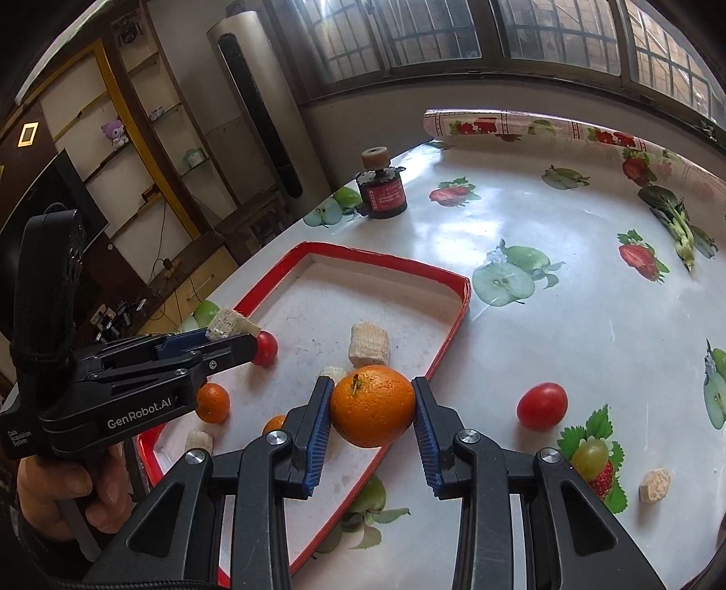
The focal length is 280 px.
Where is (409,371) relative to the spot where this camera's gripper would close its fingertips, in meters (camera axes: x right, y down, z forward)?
(0.028, 0.008, 0.078)

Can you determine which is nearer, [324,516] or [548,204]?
[324,516]

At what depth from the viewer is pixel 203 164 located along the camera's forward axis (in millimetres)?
1460

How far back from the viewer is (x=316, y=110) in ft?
5.174

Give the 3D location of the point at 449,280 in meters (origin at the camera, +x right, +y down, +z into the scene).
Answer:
(0.066, -0.027, 0.226)

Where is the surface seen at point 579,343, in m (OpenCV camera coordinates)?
(0.167, 0.025, 0.176)

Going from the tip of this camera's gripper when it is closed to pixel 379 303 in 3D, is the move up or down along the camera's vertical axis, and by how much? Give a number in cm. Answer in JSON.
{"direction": "up", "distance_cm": 4.5}

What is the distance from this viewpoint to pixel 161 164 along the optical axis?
4.132 ft

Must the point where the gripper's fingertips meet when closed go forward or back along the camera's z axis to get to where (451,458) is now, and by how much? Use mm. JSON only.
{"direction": "back", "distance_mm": 61}

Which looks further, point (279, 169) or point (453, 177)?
point (279, 169)

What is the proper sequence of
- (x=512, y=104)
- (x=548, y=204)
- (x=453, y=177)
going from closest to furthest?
(x=548, y=204) < (x=453, y=177) < (x=512, y=104)

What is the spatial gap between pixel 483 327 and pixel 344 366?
0.118m

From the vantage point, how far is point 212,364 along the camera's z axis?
14.0 centimetres

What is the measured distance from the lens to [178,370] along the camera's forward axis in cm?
10.3

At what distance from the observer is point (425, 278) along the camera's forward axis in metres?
0.243

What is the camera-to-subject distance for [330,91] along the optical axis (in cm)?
149.9

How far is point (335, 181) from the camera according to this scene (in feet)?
6.853

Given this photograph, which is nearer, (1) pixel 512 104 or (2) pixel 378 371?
(2) pixel 378 371

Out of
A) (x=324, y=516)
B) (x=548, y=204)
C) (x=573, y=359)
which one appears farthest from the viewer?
(x=548, y=204)

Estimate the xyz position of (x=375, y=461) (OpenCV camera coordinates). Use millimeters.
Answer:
(3, 86, 145)

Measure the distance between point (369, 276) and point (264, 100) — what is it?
176.4 centimetres

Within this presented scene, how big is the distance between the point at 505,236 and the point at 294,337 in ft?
0.810

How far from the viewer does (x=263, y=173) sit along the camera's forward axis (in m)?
1.796

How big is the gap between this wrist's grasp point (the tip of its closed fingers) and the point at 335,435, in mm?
84

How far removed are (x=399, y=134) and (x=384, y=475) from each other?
168.8cm

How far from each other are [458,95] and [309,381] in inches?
55.68
